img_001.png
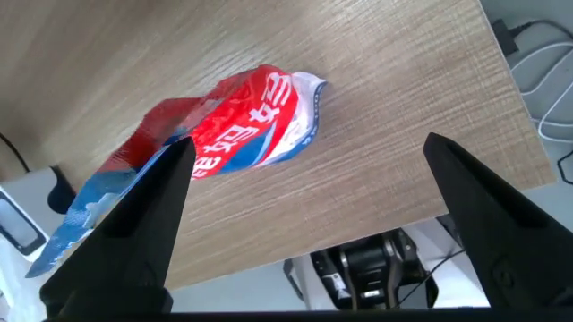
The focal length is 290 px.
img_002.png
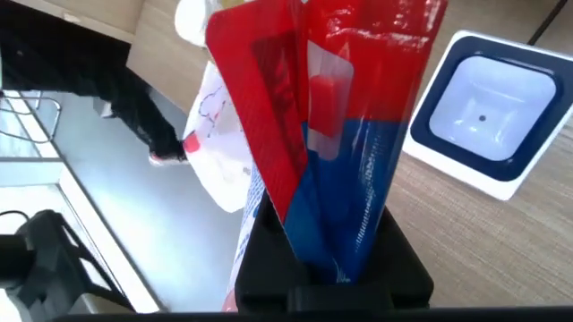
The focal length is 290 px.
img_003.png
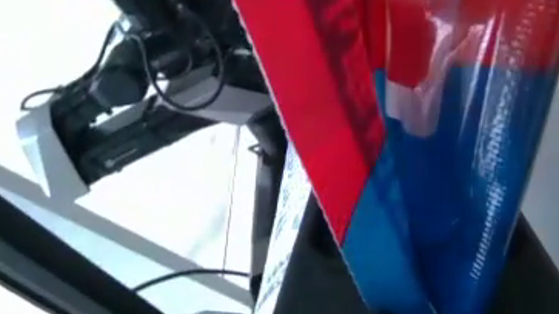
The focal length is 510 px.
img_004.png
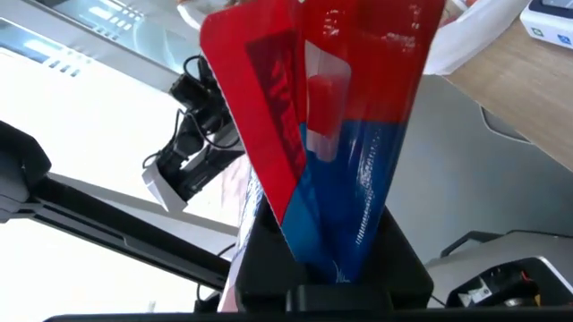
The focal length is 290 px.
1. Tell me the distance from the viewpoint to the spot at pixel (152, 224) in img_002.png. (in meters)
1.686
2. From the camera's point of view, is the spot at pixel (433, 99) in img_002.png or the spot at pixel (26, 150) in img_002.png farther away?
spot at pixel (26, 150) in img_002.png
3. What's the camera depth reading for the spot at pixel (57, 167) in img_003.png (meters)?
0.654
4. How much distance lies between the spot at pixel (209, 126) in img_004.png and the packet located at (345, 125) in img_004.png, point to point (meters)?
0.527
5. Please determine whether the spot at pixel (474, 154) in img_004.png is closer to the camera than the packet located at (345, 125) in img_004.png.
no
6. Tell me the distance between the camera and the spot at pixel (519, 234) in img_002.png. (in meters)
0.245
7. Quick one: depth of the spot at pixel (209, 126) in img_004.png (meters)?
0.559
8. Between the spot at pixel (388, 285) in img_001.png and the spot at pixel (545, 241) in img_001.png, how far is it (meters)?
0.954
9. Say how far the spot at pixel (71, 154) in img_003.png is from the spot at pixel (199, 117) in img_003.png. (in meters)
0.168
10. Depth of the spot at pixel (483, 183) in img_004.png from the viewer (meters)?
1.131
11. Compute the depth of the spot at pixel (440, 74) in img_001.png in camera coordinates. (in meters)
0.207
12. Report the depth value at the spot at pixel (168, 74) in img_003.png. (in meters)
0.575
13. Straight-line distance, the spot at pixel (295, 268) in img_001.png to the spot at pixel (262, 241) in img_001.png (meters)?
0.781
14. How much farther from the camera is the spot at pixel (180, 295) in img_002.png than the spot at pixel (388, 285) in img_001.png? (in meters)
0.629
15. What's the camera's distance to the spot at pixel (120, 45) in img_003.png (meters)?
0.576
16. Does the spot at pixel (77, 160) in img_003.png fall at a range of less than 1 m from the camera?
yes
